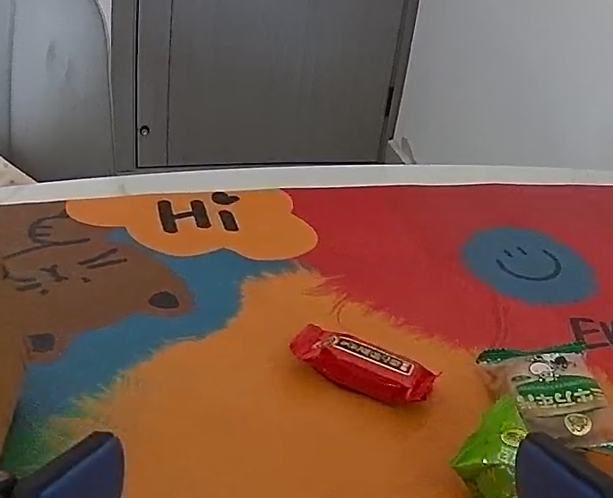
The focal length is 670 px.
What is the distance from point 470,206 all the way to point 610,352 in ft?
0.529

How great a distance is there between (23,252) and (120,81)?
1490 mm

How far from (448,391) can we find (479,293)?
0.090 meters

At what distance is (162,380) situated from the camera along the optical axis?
29.6 centimetres

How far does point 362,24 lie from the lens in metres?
1.831

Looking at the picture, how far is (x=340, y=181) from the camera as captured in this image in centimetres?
47.7

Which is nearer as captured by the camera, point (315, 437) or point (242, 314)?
point (315, 437)

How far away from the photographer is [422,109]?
72.21 inches

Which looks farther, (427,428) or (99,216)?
(99,216)

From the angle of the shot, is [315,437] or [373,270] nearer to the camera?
[315,437]

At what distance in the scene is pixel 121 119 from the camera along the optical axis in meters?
1.806

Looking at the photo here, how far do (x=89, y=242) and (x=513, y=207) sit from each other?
0.298m

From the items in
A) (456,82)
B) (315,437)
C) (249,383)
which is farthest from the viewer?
(456,82)

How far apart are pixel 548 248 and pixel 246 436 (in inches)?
10.21

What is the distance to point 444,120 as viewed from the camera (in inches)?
67.39

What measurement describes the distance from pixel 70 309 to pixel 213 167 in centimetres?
168.7

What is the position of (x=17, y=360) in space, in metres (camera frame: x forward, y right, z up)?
(0.238, -0.112, -0.042)

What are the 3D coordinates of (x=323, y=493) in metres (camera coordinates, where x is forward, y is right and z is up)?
(0.253, 0.006, -0.097)

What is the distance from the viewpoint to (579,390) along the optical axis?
0.285m

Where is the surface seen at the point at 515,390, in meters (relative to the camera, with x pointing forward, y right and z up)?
(0.287, 0.095, -0.064)

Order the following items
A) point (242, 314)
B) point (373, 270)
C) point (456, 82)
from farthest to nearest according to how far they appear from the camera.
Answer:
point (456, 82)
point (373, 270)
point (242, 314)

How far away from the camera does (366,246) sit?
408 millimetres

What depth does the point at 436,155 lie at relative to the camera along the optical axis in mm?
1782
